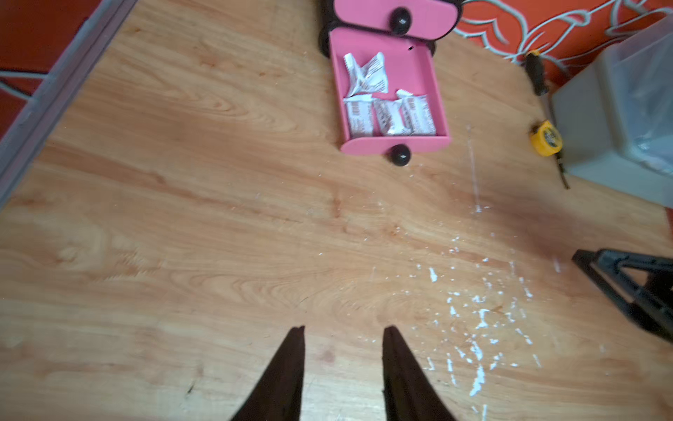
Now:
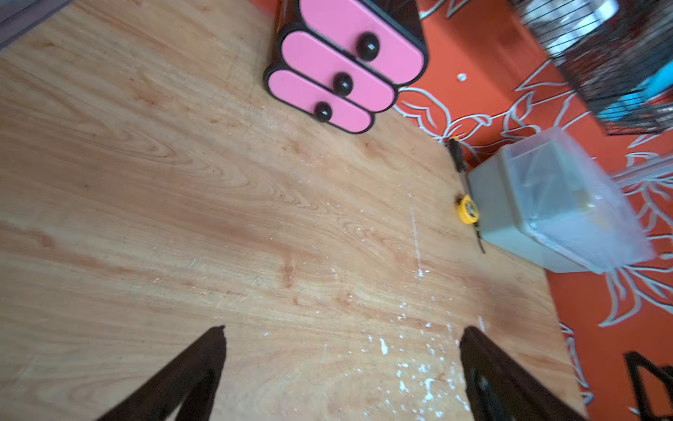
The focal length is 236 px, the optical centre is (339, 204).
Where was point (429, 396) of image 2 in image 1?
[483, 324]
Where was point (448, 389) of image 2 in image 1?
[506, 321]
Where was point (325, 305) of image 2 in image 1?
[373, 234]
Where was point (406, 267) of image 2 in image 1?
[460, 202]
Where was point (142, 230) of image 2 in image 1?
[218, 170]
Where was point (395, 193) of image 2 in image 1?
[450, 126]
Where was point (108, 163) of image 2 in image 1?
[189, 120]
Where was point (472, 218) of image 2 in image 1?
[553, 148]
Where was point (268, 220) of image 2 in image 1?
[316, 159]
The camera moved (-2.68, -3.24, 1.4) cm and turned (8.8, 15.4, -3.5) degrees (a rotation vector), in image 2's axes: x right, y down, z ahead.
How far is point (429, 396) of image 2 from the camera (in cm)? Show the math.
Match in image 1: (483, 324)
Lens distortion: small, but non-square pixels can throw off triangulation
Depth ~ 33.6 cm
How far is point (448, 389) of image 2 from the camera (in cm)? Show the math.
Match in image 1: (506, 321)
Lens distortion: small, but non-square pixels can throw off triangulation
Depth ~ 35.8 cm
